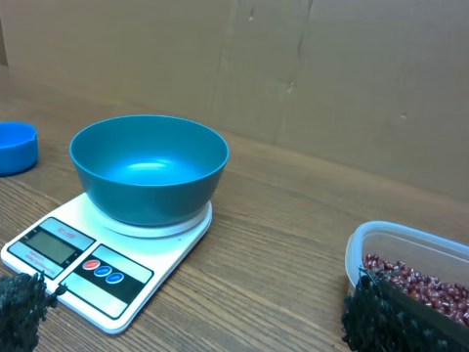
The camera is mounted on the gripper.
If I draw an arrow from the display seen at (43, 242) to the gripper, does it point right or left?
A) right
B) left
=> A
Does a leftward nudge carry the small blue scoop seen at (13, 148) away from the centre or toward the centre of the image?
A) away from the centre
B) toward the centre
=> A
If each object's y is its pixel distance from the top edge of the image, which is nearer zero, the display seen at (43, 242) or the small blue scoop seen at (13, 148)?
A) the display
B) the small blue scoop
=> B
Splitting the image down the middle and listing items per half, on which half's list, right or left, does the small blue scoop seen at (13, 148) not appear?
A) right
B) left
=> A
